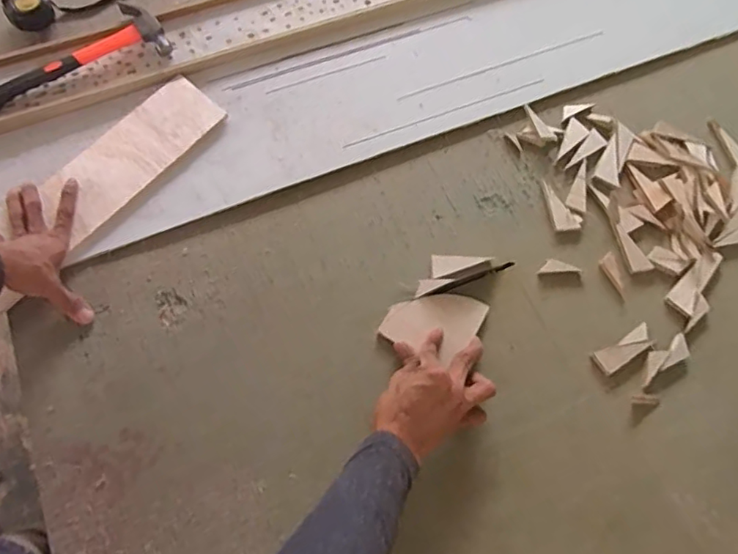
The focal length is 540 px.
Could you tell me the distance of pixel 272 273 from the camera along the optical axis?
661 mm

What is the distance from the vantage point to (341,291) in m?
0.664

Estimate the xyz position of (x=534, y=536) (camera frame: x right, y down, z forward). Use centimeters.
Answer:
(17.1, 27.0, 60.8)

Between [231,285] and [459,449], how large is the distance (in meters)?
0.323

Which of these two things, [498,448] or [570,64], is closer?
[498,448]

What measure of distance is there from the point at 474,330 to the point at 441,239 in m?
0.124

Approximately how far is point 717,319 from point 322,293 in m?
0.477

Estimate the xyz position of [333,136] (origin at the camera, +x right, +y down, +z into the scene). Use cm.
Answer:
(-4.9, -19.2, 72.1)

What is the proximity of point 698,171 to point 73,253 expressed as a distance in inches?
31.90

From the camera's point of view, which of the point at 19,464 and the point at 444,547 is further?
the point at 19,464

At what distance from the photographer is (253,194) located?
0.690 m

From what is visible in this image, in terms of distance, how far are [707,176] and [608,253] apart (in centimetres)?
17.7

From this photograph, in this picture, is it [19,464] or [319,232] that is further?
[19,464]

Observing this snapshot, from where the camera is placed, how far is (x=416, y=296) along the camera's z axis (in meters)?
0.667

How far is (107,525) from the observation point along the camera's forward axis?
22.25 inches

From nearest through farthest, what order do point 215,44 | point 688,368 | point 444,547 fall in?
point 444,547 < point 688,368 < point 215,44

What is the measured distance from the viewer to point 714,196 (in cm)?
72.9

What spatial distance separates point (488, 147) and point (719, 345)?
1.195ft

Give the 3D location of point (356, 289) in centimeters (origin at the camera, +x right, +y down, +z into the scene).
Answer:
(-1.7, 1.4, 66.6)

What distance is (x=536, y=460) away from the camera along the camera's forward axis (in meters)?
0.633

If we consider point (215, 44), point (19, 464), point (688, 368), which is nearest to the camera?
point (688, 368)

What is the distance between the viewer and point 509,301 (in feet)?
2.263

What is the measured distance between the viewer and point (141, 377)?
614 millimetres
